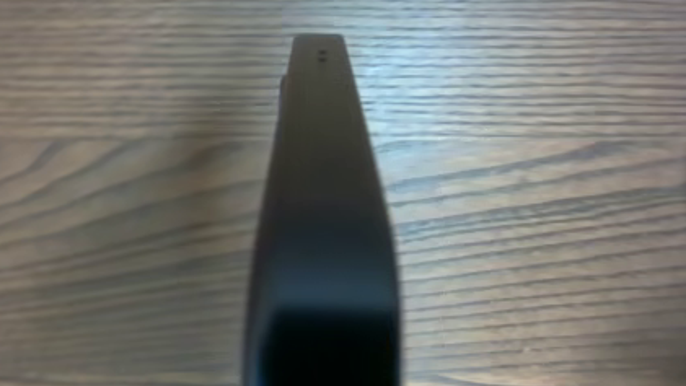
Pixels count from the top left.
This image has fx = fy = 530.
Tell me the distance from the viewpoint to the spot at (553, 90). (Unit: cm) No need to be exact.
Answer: ~27 cm
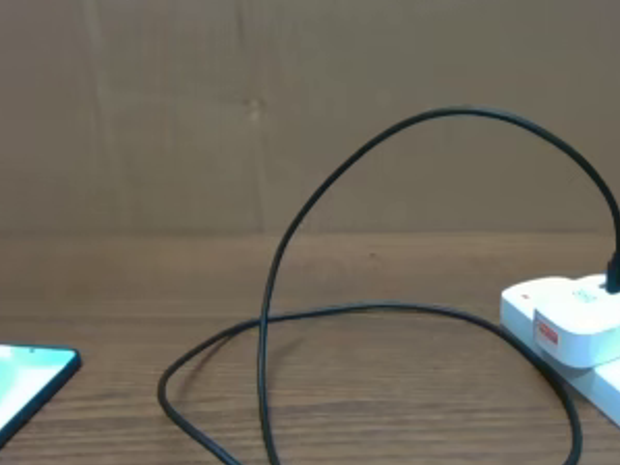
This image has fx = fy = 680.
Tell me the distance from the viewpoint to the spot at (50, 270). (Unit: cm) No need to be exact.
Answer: ~62 cm
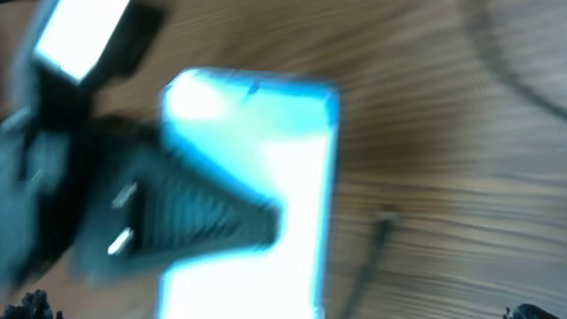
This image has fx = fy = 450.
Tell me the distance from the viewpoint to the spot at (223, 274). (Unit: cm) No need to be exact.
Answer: ~21 cm
